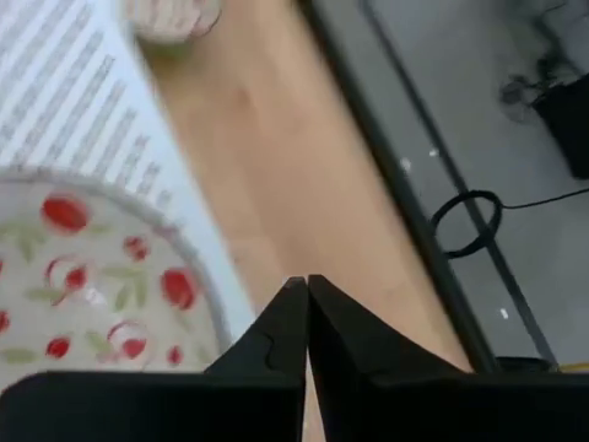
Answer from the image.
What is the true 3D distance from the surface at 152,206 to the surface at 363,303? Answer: 10.9 inches
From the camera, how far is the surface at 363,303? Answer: 16.2 inches
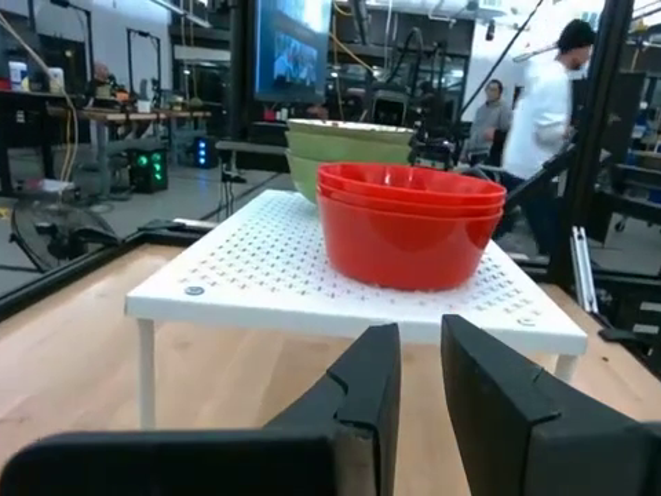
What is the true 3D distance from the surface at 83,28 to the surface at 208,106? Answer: 57.7 inches
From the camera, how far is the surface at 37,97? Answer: 157.6 inches
